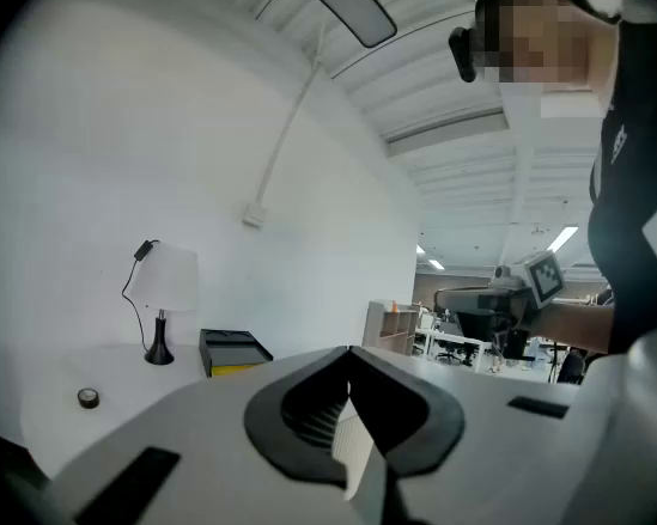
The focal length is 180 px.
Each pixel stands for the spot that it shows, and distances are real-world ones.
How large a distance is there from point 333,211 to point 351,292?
57.9 cm

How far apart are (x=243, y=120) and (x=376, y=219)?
1181mm

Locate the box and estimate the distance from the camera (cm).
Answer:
[232,349], 57.8 cm

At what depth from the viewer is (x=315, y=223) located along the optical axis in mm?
1033

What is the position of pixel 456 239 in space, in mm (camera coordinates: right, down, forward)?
(2860, -509, 3449)

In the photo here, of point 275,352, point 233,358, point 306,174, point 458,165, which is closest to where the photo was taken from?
point 233,358

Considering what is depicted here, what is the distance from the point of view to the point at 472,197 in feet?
6.656

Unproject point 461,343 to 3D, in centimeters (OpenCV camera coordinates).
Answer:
(308.3, 196.3, 339.5)

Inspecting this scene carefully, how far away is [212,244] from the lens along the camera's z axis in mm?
674

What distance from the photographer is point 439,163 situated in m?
1.658

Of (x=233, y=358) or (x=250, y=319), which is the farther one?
(x=250, y=319)

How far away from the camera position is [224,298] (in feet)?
2.332

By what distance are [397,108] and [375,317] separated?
1.800m

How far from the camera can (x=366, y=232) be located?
138.8 cm

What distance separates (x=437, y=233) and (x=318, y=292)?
345.0cm

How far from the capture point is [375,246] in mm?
1479

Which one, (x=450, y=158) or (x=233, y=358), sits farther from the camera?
(x=450, y=158)

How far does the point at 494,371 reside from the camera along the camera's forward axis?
263.5cm
